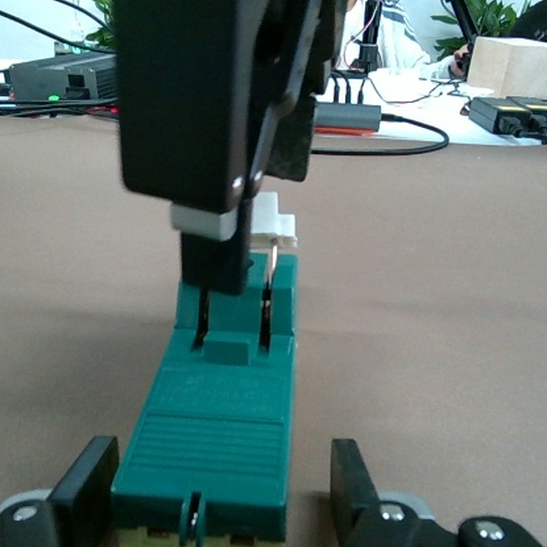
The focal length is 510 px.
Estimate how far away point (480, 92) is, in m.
0.948
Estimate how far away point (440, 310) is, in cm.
25.7
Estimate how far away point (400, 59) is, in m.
1.443
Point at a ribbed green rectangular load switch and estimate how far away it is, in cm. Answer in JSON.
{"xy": [202, 477], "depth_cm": 12.7}
